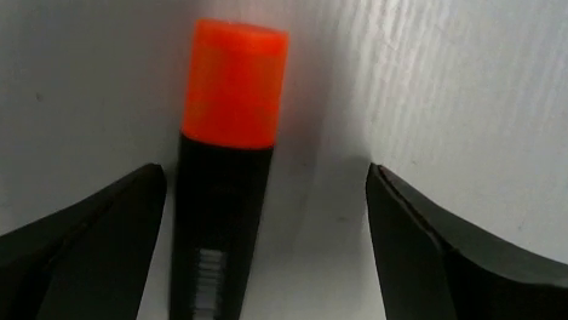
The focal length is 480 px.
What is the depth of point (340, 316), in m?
0.172
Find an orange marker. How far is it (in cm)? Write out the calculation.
Location: (239, 58)
Opposite edges: (178, 176), (264, 187)
Apparent span = sqrt((264 - 178)^2 + (187 - 176)^2) = 87 px
True span: about 2.5 cm
Distance = focal length * true span / apparent span = 480 * 2.5 / 87 = 13.8 cm
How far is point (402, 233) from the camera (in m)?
0.108
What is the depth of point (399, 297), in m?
0.111
